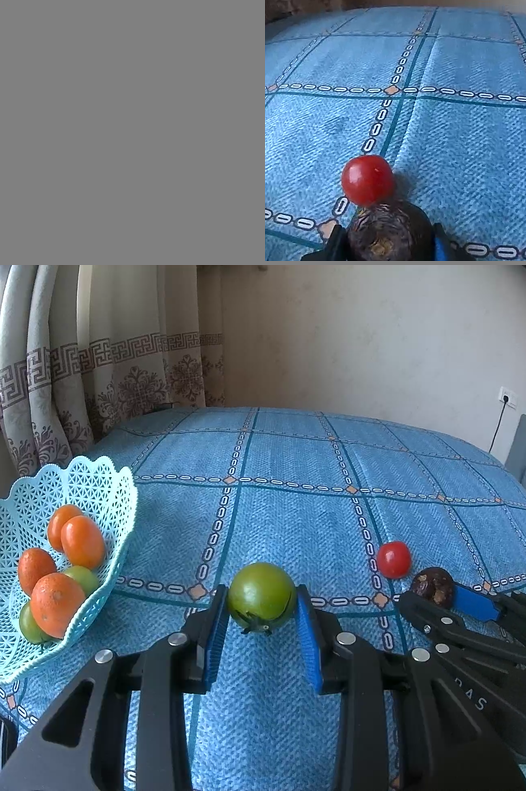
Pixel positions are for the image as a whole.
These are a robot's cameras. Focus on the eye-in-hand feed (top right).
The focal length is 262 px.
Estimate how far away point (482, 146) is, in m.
0.165
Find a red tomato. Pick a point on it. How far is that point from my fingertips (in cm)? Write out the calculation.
Where the fingertips would meet: pixel (389, 236), depth ≈ 12.9 cm
Red tomato: pixel (367, 180), depth ≈ 13.5 cm
Ahead = object depth − fingertip depth = 13.5 − 12.9 = 0.6 cm
Right of the fingertips ≈ -1.1 cm
Down from the fingertips ≈ -2.9 cm
Straight-line distance = √(ahead² + right² + down²) = √(0.6² + (-1.1)² + (-2.9)²) = 3.2 cm
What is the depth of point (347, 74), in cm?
24.2
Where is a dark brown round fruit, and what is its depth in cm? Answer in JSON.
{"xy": [390, 249], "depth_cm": 10.5}
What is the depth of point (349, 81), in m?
0.234
